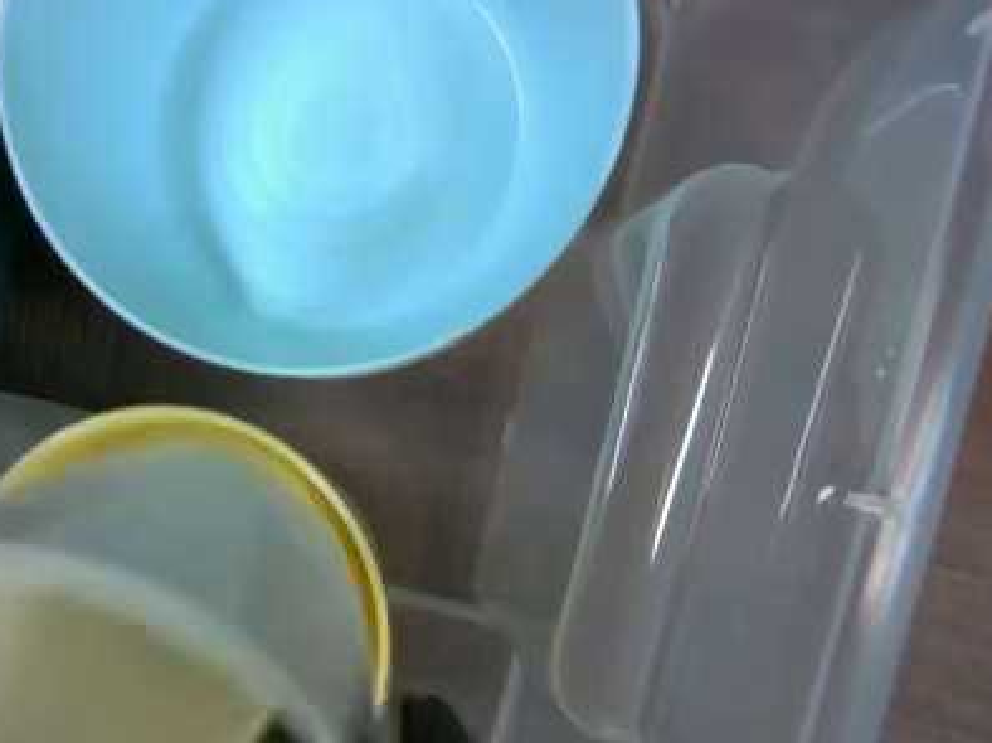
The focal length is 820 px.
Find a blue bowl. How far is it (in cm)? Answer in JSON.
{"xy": [313, 152], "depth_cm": 19.7}
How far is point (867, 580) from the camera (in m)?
0.214
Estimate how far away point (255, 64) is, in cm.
19.7
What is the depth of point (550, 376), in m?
0.219
